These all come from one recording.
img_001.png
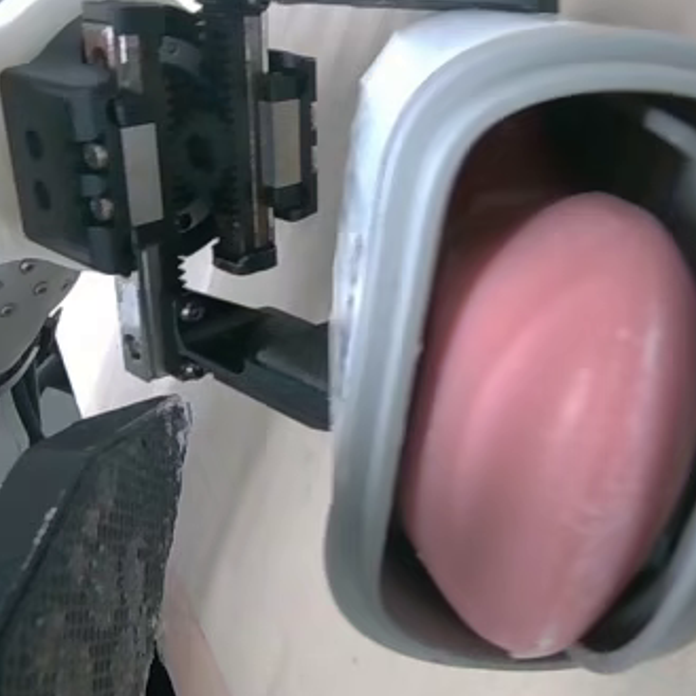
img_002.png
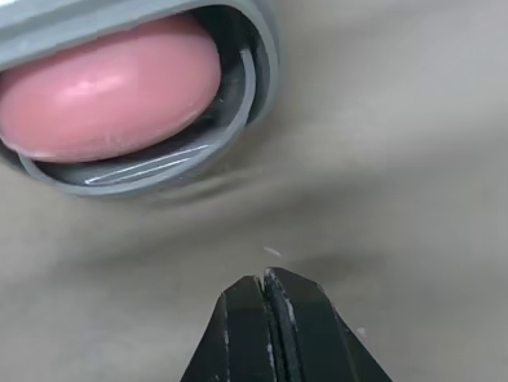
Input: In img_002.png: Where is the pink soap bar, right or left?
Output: left
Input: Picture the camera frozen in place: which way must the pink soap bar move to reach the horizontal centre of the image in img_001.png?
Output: left
